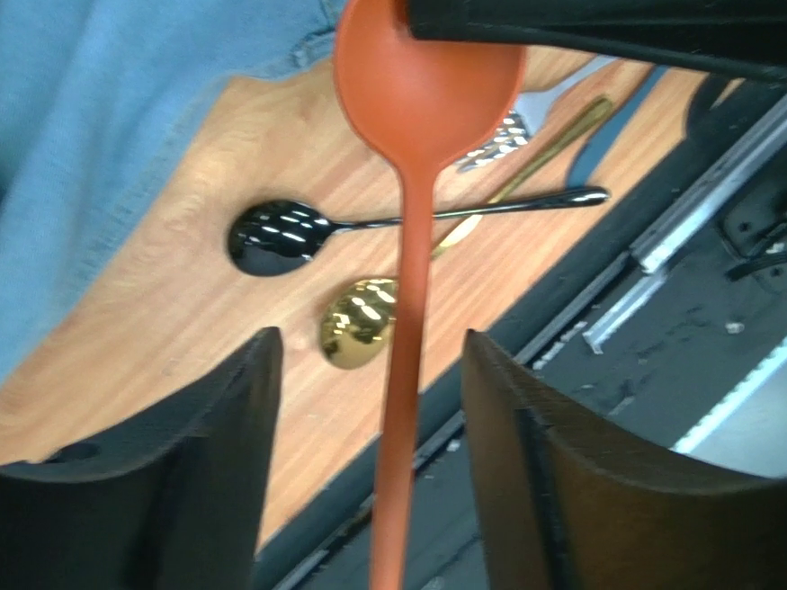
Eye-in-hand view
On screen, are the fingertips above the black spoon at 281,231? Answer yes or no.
no

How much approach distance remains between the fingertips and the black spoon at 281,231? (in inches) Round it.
5 in

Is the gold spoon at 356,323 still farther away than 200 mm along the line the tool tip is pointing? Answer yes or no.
no

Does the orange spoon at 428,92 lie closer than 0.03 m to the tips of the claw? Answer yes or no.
no

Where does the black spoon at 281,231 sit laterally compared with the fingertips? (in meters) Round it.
left 0.05 m

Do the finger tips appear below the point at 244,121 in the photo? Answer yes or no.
yes

